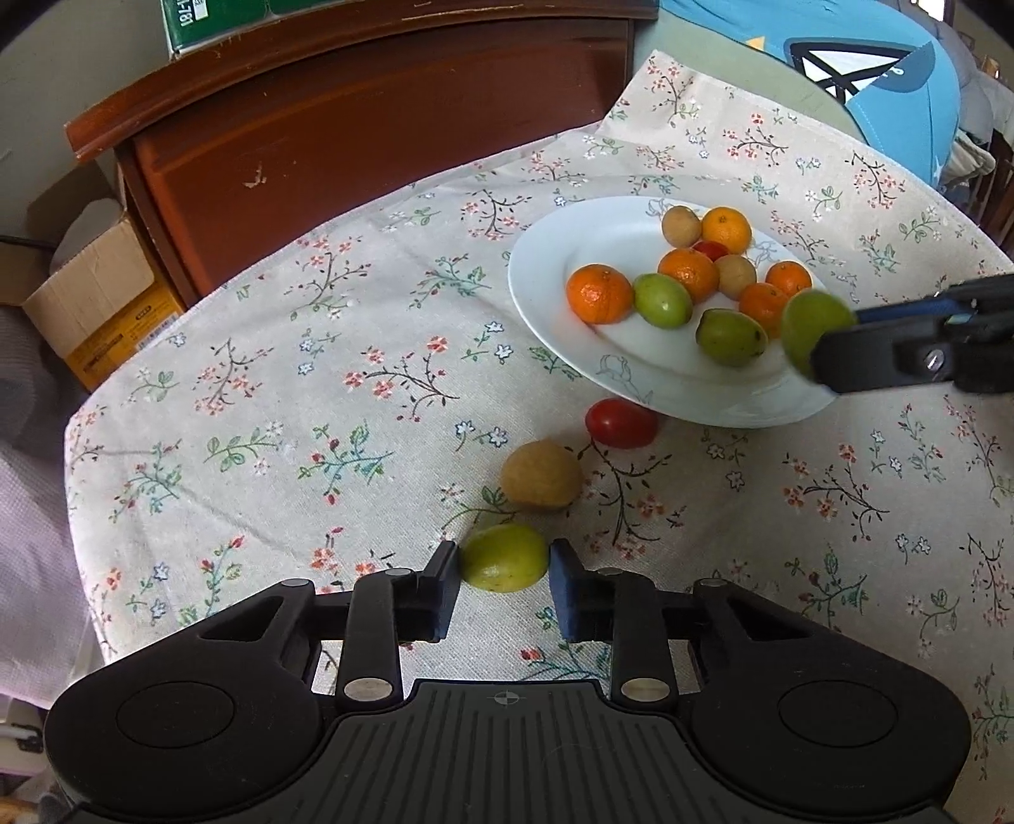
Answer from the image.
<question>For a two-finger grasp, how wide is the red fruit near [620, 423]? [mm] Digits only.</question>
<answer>20</answer>
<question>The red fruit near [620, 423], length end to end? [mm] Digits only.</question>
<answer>31</answer>
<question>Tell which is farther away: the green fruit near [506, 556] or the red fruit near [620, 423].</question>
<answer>red fruit</answer>
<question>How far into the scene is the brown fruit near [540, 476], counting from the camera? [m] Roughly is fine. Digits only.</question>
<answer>0.17</answer>
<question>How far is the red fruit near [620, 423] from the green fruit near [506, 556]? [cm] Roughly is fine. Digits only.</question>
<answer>8</answer>
